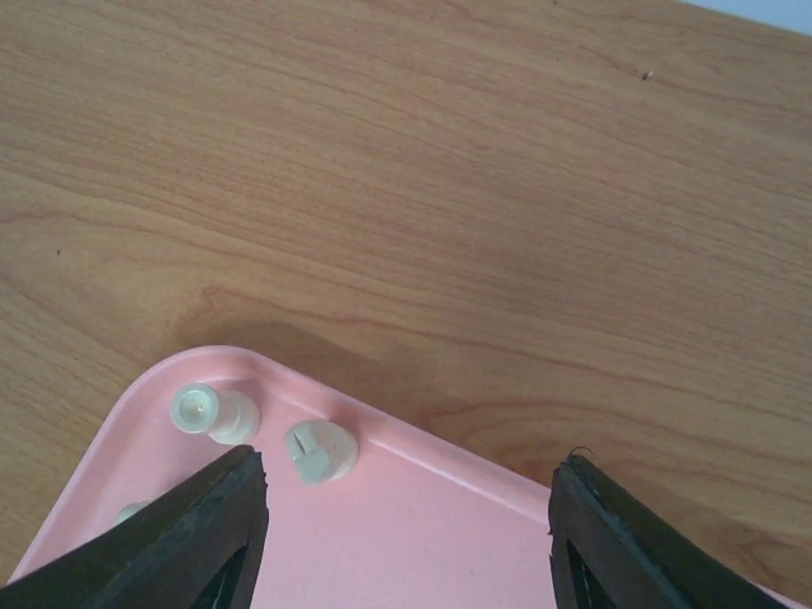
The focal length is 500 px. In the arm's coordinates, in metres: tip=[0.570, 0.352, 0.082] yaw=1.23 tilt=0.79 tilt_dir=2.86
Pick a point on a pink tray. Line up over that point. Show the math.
Pink tray: at (429, 527)
Where the gripper would land: (424, 479)
Error right in the picture ≈ 0.002 m
Error up in the picture ≈ -0.013 m
Picture right, in the arm's axes = (cos(yaw), sin(yaw)) = (cos(1.23), sin(1.23)) = (0.334, 0.942)
Picture up, in the arm's axes = (-sin(yaw), cos(yaw)) = (-0.942, 0.334)
Move = error right × picture right + error up × picture up = 0.002 × (0.334, 0.942) + (-0.013) × (-0.942, 0.334) = (0.013, -0.002) m
Goal = tip + move = (0.570, 0.352) + (0.013, -0.002) = (0.583, 0.350) m
Distance to move = √(0.013² + (-0.002)²) = 0.013 m
Already lined up (within 0.02 m)? 0.013 < 0.02, so yes
